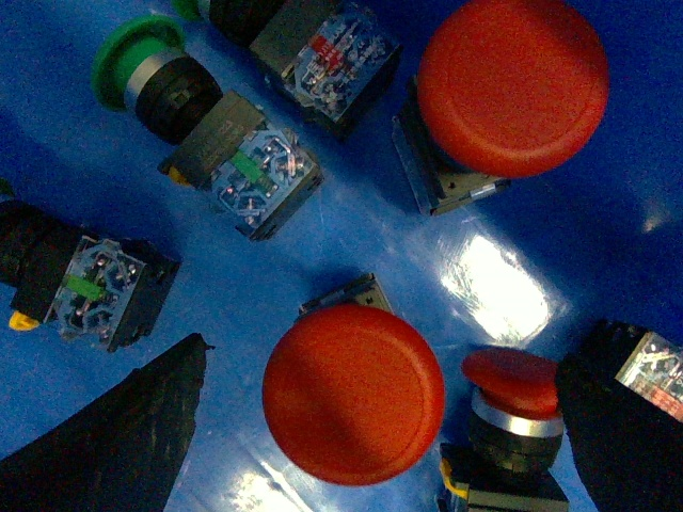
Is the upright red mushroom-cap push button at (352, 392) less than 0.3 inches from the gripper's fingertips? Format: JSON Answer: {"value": false}
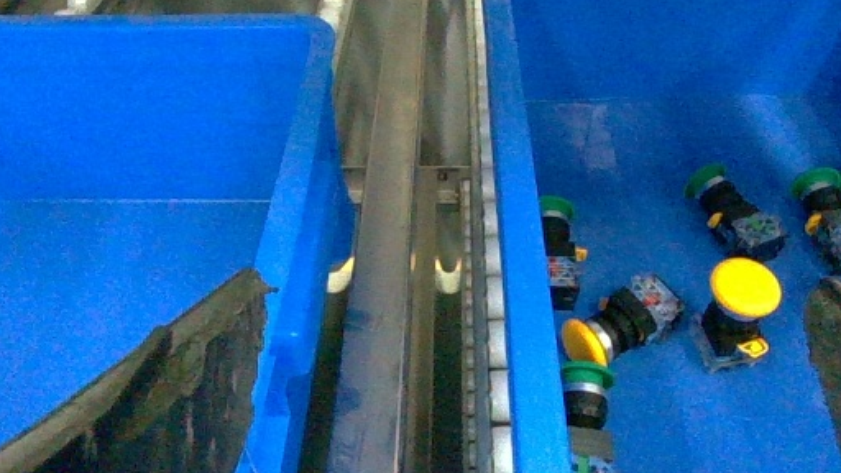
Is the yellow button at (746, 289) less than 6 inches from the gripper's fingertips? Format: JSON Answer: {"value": false}
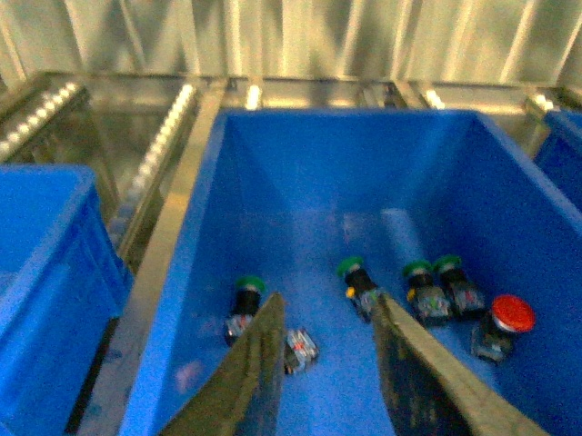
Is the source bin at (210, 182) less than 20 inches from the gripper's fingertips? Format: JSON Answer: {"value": true}
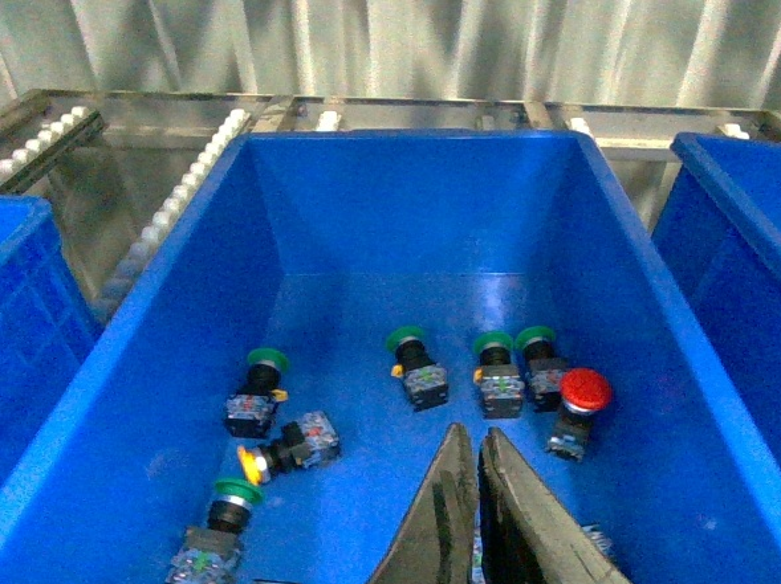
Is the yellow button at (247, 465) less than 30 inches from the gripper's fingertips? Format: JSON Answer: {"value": true}
